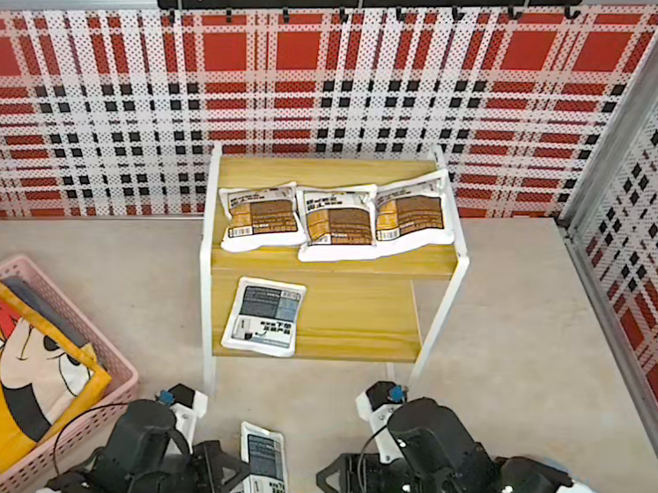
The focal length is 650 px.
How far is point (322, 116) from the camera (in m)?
1.129
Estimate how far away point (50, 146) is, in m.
1.165
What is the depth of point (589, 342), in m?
1.069
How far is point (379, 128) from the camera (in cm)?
114.2
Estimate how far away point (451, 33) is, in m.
0.994
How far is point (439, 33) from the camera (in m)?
0.995
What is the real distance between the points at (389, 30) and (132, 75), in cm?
41.2
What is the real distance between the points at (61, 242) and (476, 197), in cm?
81.1
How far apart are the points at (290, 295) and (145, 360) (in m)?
0.318
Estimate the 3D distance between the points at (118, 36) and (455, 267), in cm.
62.5
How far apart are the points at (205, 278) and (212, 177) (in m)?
0.137
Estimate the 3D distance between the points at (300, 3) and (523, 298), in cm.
62.2
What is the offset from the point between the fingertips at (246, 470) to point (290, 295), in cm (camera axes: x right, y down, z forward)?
6.2, -22.8, 6.2
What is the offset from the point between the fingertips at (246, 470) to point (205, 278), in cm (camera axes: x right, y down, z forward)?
-4.6, -25.0, -11.2
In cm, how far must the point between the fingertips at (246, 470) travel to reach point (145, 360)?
32.2
